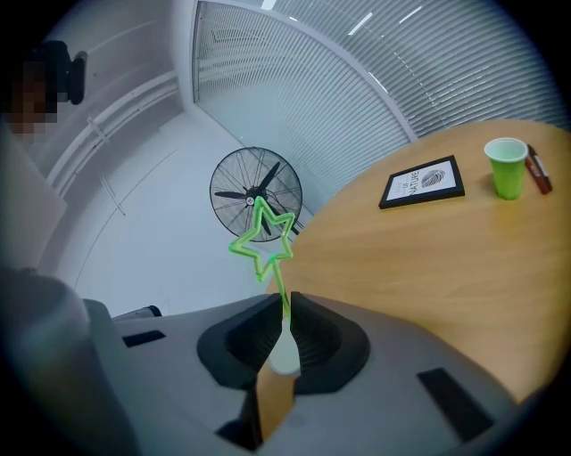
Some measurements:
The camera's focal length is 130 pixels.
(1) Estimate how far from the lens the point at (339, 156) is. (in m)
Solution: 0.763m.
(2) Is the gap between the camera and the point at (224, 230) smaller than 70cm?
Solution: No.
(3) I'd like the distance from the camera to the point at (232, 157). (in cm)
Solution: 90.0cm.
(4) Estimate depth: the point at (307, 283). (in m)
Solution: 0.341m.
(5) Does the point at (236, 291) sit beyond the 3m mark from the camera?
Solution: No.
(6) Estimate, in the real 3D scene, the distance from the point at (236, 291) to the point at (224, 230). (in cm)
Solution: 64.1cm.
